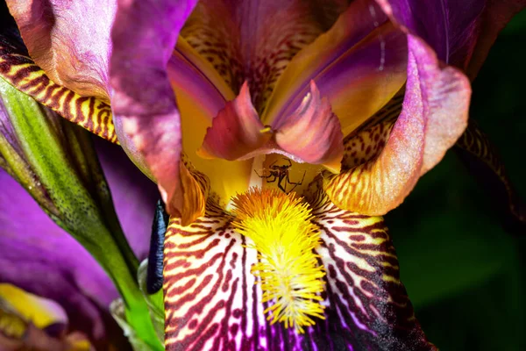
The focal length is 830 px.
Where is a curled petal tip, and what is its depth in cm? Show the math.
Pixel: (313, 132)
Edge pixels: (310, 81), (331, 170)
Span in pixels = √((331 - 310)² + (170 - 81)²) = 91 px
Physical span ≈ 1.6 cm
Distance from the camera = focal length · physical span / span in pixels = 830 · 1.6 / 91 = 14.6 cm
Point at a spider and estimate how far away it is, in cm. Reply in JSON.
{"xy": [280, 176], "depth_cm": 16.0}
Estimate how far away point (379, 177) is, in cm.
14.6
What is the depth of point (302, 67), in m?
0.168
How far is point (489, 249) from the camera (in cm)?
22.3
